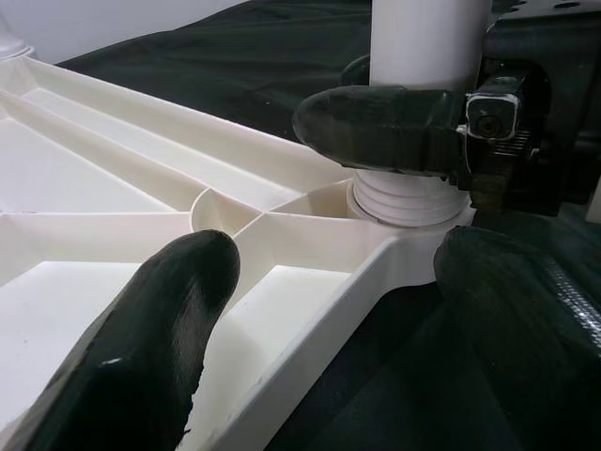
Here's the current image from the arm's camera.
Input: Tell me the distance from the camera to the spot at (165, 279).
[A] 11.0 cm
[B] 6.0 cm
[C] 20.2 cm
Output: B
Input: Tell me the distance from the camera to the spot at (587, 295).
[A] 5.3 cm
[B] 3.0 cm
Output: A
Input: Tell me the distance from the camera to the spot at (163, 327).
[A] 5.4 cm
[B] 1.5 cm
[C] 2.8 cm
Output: A
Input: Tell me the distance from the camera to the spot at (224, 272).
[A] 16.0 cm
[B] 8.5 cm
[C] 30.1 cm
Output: B
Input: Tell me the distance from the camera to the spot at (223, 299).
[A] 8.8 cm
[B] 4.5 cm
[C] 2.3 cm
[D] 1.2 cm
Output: A
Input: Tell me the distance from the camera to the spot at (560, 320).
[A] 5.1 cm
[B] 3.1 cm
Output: A
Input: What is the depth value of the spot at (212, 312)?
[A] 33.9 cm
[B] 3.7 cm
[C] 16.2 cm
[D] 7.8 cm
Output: D
